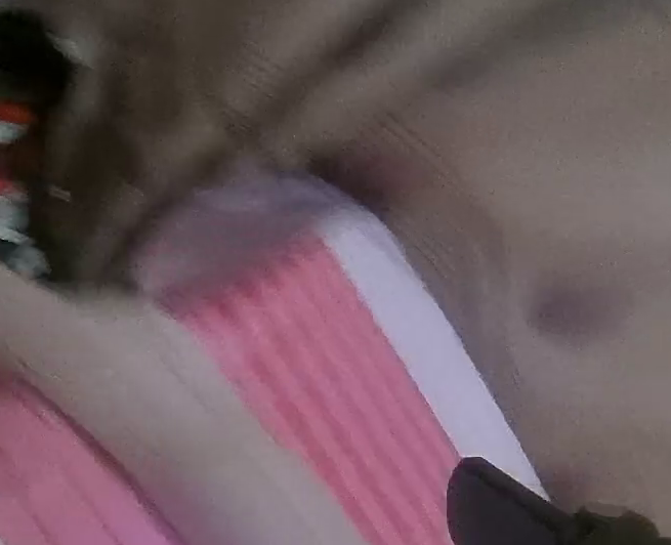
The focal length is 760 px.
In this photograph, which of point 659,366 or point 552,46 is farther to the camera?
point 659,366

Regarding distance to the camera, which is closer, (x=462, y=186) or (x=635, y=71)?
(x=635, y=71)

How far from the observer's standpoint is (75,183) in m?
0.566

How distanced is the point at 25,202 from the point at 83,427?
409 millimetres

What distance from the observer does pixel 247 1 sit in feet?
1.617

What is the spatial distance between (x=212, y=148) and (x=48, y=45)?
182mm

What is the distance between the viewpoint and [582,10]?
1.383ft

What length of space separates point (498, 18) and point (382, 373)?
0.737ft

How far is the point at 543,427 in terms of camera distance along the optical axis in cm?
56.6

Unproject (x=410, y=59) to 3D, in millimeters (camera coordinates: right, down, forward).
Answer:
(49, -133, 464)

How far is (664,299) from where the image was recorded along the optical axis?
1.672 ft

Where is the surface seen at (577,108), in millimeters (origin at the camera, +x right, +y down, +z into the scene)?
(156, -103, 460)

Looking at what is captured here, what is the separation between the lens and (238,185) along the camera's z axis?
20.08 inches

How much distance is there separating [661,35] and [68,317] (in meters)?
0.380

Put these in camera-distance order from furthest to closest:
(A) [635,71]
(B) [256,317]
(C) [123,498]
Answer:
(A) [635,71] > (B) [256,317] > (C) [123,498]

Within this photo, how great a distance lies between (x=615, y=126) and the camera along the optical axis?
0.461 m

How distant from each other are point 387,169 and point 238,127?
107 millimetres

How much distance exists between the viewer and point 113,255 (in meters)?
0.546

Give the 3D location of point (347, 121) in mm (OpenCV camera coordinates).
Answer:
(9, -100, 498)

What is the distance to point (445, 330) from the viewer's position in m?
0.476

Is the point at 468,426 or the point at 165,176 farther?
the point at 165,176

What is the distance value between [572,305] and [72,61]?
43.1 centimetres

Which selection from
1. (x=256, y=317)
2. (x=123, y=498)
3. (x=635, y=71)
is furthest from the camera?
(x=635, y=71)
